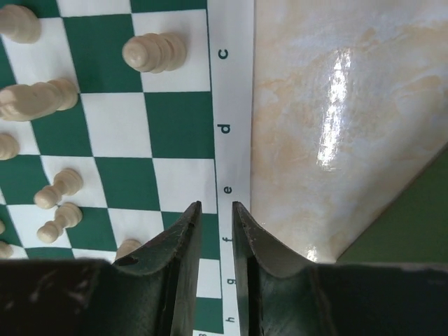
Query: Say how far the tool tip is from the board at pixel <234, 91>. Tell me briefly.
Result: The distance separating the board at pixel <234, 91> from the fingertips is 6.2 cm.
